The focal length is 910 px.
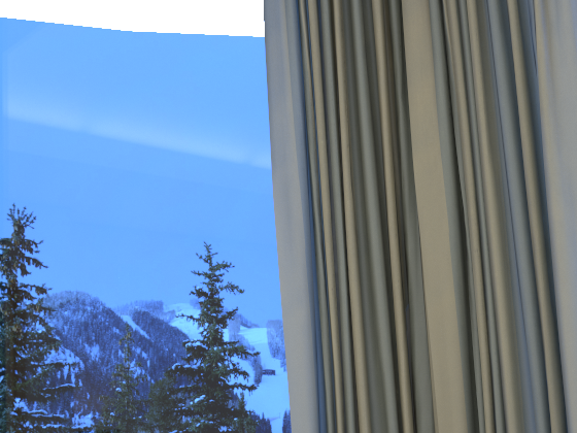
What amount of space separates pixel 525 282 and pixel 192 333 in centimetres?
62

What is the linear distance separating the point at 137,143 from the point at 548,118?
0.78 meters

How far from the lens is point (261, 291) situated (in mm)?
1654

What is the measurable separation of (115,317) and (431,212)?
0.61m

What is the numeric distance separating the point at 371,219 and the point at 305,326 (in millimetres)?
214

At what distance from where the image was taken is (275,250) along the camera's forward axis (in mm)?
1668

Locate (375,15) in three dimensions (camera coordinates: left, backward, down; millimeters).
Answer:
(-151, -1609, -344)

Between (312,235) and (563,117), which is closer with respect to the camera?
(563,117)

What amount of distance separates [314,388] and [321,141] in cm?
42

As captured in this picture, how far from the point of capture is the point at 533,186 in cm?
136

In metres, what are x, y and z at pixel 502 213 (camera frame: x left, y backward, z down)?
(-0.33, -1.41, 0.00)

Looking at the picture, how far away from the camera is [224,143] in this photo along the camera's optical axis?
67.7 inches

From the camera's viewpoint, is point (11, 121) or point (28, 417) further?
point (11, 121)

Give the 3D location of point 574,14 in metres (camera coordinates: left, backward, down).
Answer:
(-0.42, -1.35, -0.29)

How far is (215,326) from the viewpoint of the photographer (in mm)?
1648

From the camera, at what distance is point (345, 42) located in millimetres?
1635

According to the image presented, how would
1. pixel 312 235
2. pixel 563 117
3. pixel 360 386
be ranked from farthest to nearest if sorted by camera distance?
1. pixel 312 235
2. pixel 360 386
3. pixel 563 117

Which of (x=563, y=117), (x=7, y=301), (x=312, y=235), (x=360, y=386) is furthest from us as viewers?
(x=7, y=301)

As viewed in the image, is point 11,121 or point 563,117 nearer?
point 563,117

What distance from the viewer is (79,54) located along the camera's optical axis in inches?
70.3

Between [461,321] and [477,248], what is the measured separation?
0.38 feet

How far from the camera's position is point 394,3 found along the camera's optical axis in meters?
1.62

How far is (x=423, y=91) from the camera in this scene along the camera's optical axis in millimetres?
1527
